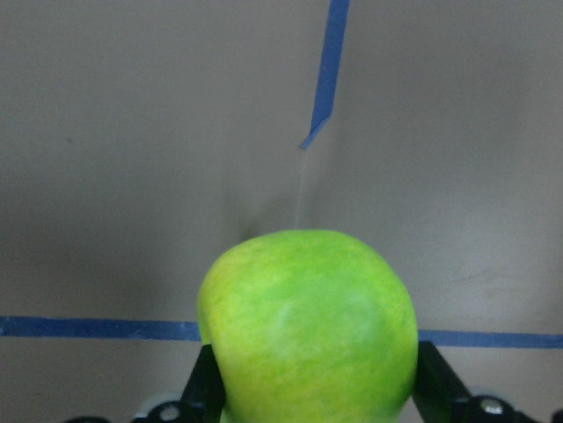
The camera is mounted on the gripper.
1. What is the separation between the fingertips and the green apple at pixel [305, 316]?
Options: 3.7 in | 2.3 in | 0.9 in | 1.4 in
0.9 in
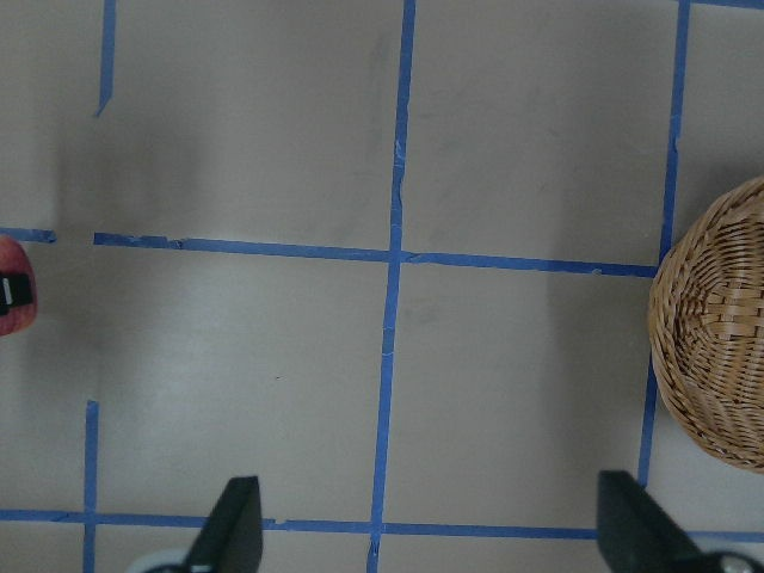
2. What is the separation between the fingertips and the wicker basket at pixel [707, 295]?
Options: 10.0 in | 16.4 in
16.4 in
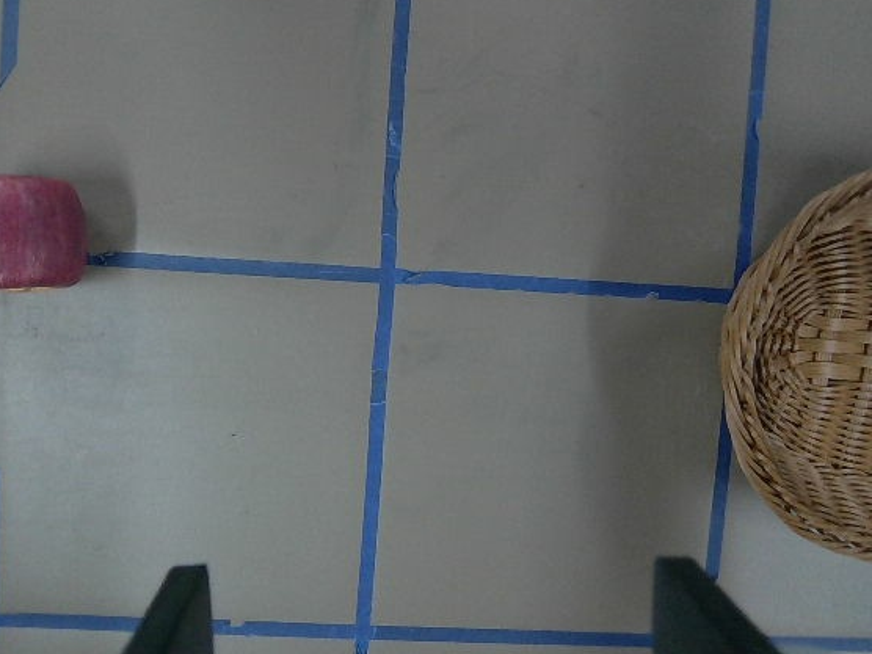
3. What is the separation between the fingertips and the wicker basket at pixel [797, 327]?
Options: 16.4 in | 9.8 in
16.4 in
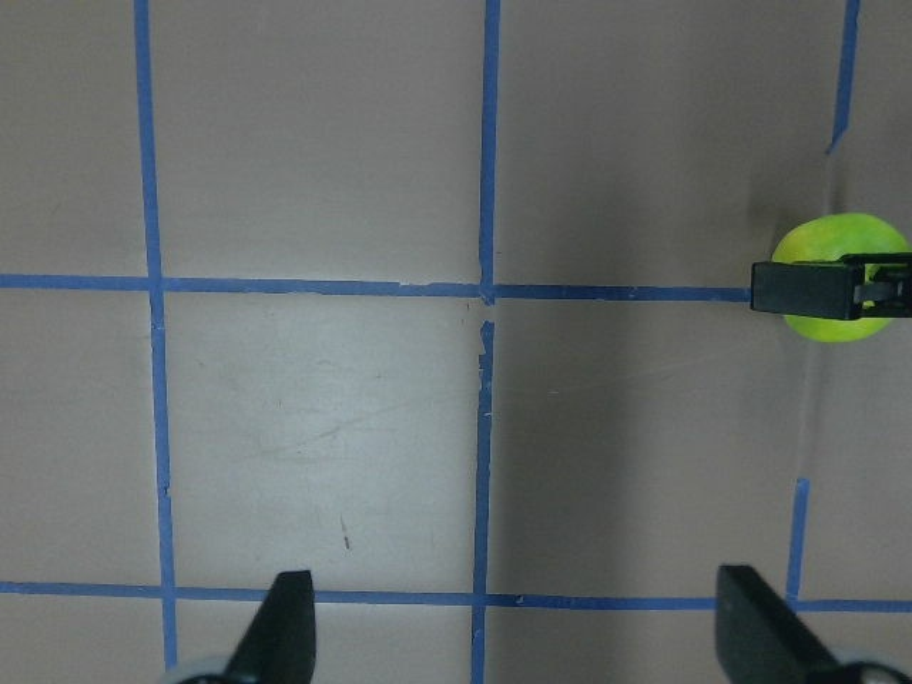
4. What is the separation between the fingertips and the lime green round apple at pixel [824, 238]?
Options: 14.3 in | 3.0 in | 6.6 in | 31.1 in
14.3 in
